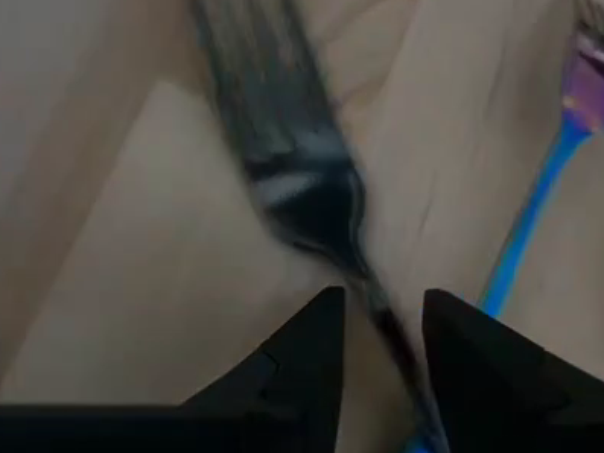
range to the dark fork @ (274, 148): 11 cm
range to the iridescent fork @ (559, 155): 13 cm
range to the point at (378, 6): 12 cm
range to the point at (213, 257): 11 cm
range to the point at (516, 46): 13 cm
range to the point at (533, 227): 13 cm
